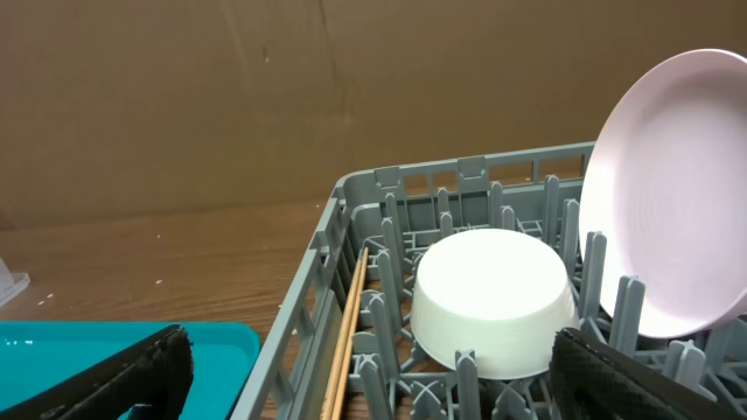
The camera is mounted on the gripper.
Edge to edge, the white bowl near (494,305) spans 103 millimetres.
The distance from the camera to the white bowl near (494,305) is 226 millimetres.
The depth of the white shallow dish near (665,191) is 261 millimetres.
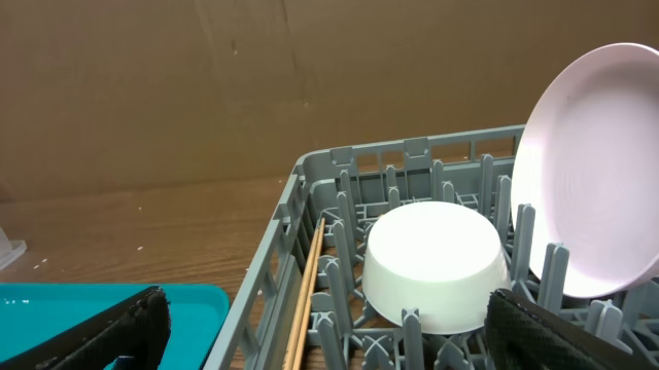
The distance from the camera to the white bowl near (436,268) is 226 millimetres.
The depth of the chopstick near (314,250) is 383 millimetres.
